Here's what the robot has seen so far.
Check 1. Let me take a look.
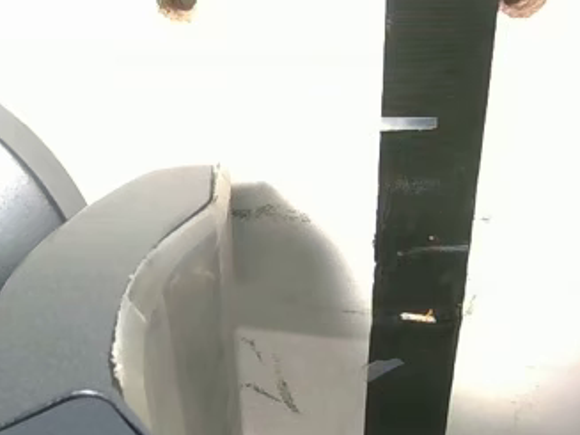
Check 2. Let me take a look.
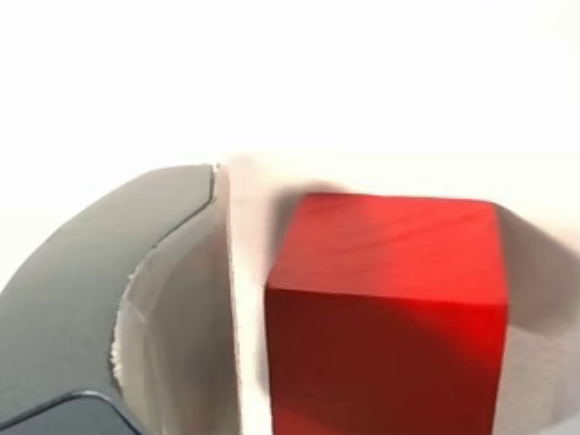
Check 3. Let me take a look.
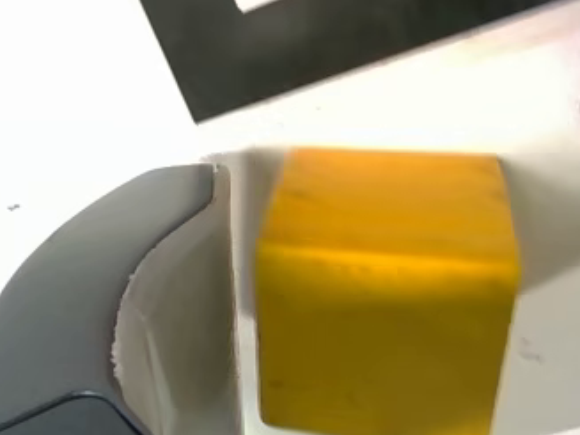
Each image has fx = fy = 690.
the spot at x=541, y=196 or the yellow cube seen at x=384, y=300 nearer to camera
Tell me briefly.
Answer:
The yellow cube seen at x=384, y=300 sits closer.
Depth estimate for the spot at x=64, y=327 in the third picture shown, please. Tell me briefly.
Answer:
8.1cm from the camera.
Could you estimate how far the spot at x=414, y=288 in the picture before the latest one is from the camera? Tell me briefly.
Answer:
12.0cm or so.
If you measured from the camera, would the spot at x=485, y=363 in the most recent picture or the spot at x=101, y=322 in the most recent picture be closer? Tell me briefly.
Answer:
The spot at x=101, y=322 in the most recent picture, it seems.
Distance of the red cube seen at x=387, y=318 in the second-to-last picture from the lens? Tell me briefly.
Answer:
Around 11.9cm.
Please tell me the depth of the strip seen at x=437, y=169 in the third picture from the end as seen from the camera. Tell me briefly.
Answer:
14.9cm, roughly.
